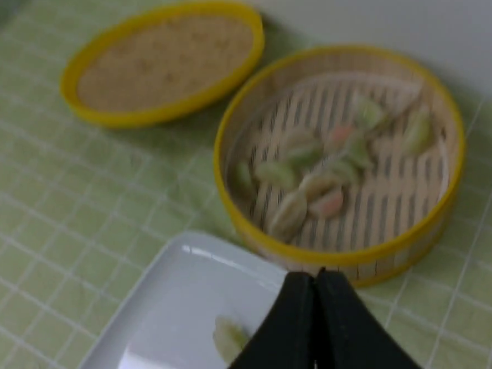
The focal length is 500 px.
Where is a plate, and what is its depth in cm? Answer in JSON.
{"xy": [233, 10], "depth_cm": 70.4}
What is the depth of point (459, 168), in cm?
48.5
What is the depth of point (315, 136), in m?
0.571
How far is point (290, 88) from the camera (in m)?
0.610
